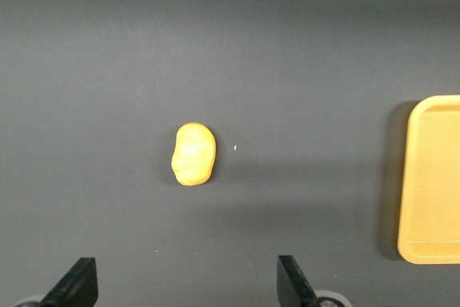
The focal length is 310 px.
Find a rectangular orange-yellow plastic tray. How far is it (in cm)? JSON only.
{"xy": [429, 236], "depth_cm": 49.9}
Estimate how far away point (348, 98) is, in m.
0.468
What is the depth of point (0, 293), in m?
0.535
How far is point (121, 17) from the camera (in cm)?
45.4
